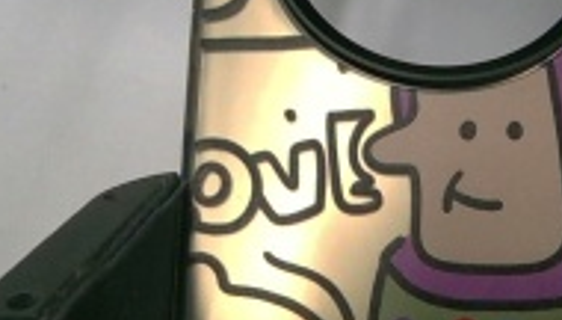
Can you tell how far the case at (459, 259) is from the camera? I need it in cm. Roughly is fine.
Around 8 cm.
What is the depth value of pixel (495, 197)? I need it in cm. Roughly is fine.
Around 8 cm.
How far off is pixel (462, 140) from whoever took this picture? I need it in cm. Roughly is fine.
Around 8 cm.
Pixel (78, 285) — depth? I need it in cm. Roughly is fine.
Around 7 cm.
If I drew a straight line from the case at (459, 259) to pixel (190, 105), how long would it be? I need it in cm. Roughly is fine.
Around 4 cm.
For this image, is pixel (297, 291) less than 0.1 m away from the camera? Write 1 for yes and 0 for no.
1
